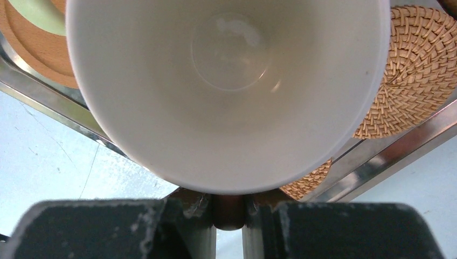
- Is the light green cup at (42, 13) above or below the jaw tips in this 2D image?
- Above.
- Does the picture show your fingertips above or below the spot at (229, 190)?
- Above.
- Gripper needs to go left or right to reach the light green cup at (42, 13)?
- Left.
